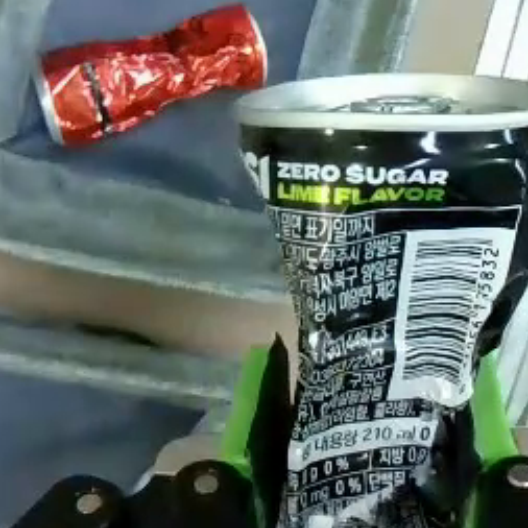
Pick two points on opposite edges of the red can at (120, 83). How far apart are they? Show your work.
Physical size ~ 12.4 cm
Endpoints: (40, 104), (264, 47)
Apparent size = sqrt((264 - 40)**2 + (104 - 47)**2) = 231 px
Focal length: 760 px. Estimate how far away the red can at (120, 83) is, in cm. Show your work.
Distance = focal length * physical size / apparent size = 760 * 12.4 / 231 = 40.8 cm
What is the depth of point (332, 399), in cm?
12.1
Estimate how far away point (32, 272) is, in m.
0.429
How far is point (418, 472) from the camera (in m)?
0.120
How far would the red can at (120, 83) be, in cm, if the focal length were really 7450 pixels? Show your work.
Distance = focal length * physical size / apparent size = 7450 * 12.4 / 231 = 399.9 cm
